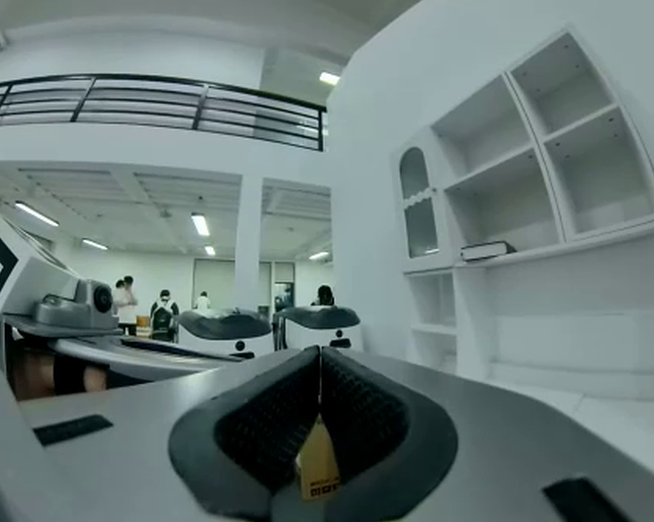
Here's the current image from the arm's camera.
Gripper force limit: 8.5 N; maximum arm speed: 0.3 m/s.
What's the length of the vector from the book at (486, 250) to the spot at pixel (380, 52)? 199 cm
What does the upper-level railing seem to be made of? The railing seems to be made of dark metal.
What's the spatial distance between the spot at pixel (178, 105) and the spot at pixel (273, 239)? 294 cm
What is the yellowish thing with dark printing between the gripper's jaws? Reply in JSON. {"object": "tag or small piece of card"}
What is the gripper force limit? The gripper force limit is 8.5 N.
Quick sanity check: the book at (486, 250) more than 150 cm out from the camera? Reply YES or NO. NO
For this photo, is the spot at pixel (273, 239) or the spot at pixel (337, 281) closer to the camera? the spot at pixel (337, 281)
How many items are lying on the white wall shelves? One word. One
